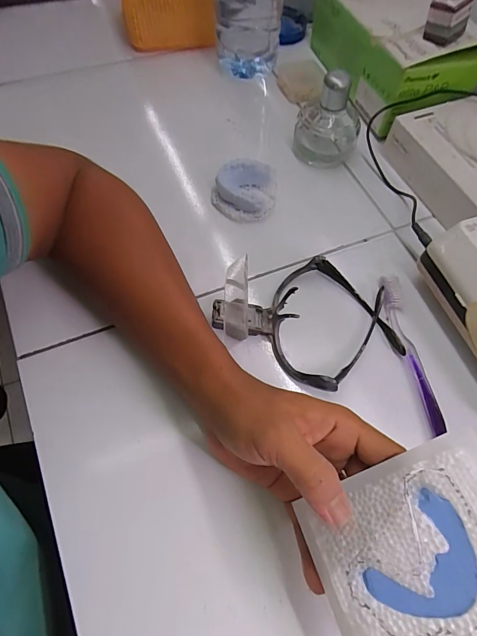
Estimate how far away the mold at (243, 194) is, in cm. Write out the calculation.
Edges: (212, 190), (275, 189)
True size across the line of sight ≈ 7.0 cm
Size in pixels = √((275 - 212)² + (190 - 189)²) = 63 px
Focal length ≈ 380 px
Depth = focal length × true size / size in pixels = 380 × 7.0 / 63 = 42.2 cm
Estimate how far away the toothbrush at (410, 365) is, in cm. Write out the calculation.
Edges: (383, 277), (438, 436)
True size across the line of sight ≈ 15.6 cm
Size in pixels = √((438 - 383)² + (436 - 277)²) = 168 px
Depth = focal length × true size / size in pixels = 380 × 15.6 / 168 = 35.3 cm
